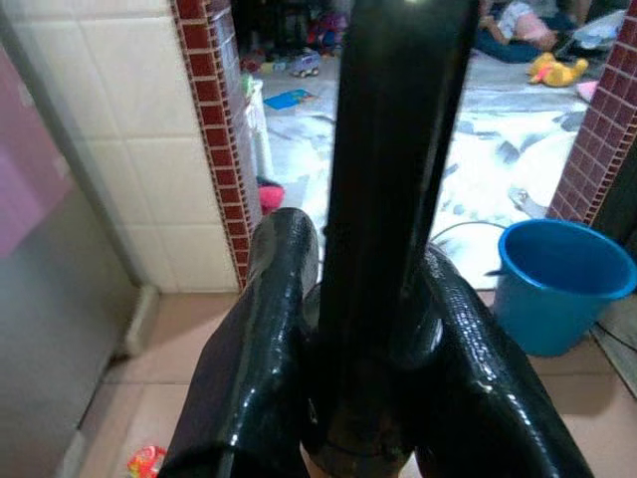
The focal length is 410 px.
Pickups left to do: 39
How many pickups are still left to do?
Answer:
There are 39 pickups left to do.
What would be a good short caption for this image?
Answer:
Black gripper at a tiled doorway
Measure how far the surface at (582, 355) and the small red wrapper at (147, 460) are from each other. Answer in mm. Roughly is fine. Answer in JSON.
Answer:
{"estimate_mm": 1003}
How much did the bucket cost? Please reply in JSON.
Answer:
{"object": "bucket", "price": null, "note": "can't tell the price from the photo"}
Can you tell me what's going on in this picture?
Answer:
A shiny black gripper is seen from above in a tiled doorway, with a blue bucket to the right and a cluttered room with toys on the floor beyond.
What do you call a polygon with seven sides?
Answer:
A heptagon
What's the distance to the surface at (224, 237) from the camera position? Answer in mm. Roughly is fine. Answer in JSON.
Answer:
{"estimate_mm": 1021}
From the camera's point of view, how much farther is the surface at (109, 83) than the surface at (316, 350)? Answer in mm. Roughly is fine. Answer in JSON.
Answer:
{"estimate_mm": 713}
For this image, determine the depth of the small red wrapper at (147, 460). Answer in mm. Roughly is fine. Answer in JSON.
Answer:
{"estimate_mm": 819}
